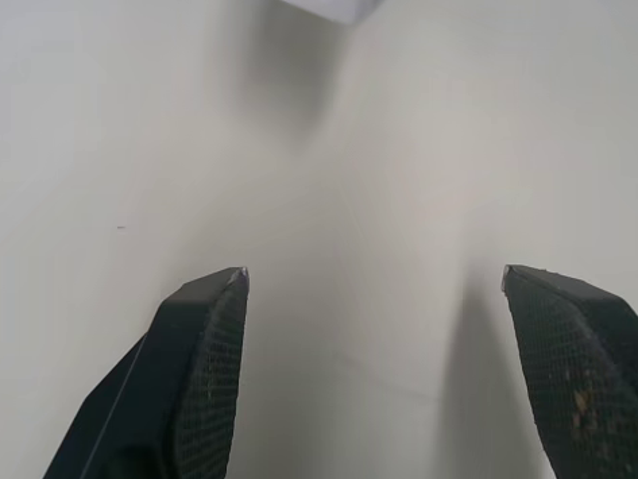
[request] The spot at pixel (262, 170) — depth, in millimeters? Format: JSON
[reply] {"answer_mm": 125}
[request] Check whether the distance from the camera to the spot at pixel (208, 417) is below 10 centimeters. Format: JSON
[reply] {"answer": true}
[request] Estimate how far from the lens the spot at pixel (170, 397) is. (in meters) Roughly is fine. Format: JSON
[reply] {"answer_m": 0.06}
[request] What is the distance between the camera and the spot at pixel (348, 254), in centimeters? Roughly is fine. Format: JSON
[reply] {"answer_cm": 12}
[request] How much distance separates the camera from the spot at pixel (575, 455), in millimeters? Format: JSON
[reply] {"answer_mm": 73}
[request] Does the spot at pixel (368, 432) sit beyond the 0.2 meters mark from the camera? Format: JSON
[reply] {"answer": false}
